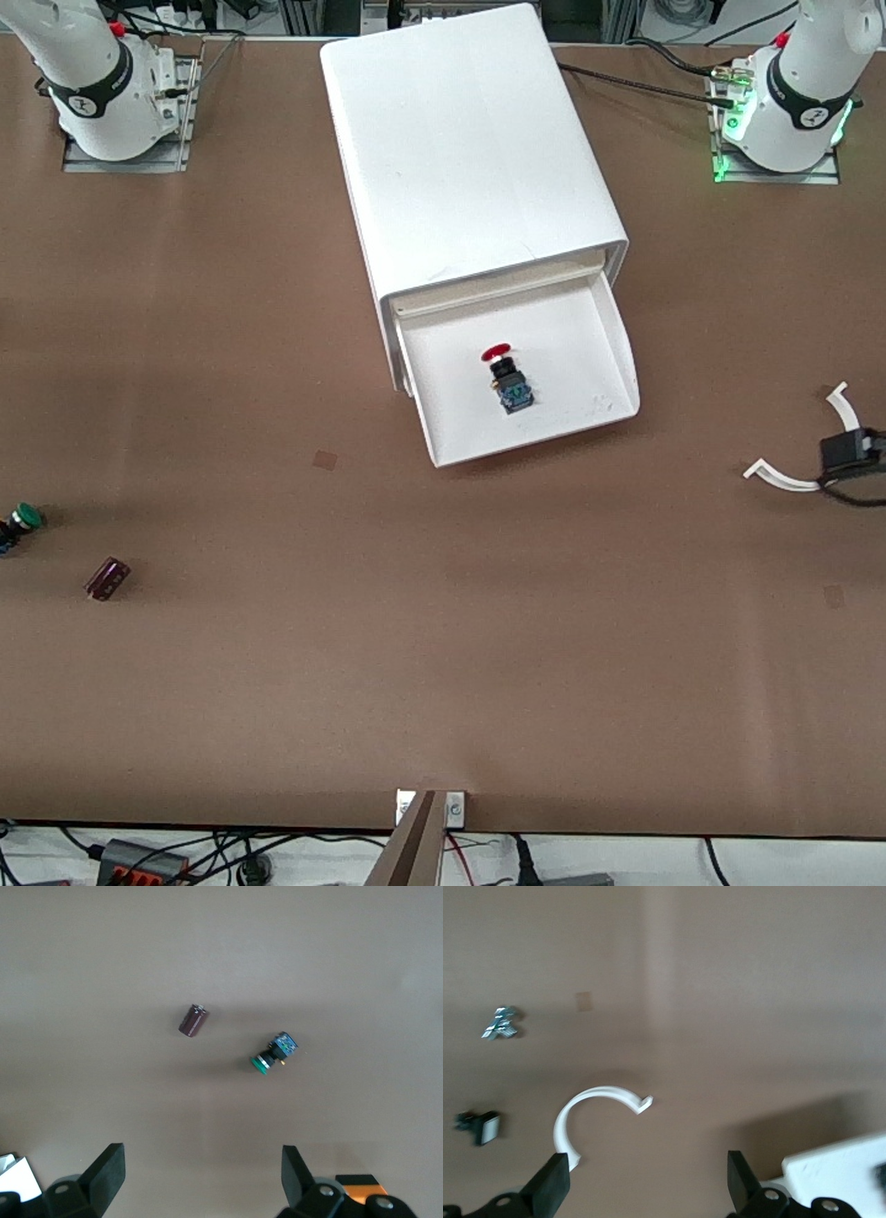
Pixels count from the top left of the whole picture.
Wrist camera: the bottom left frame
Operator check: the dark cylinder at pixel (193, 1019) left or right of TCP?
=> Easy: left.
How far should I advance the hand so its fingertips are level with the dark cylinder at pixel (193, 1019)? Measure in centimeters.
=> 30.0 centimeters from the fingertips.
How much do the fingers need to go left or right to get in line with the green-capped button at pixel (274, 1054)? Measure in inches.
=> 4.0 inches right to line up with the green-capped button at pixel (274, 1054).
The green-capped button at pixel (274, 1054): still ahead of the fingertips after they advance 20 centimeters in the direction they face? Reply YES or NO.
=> YES.
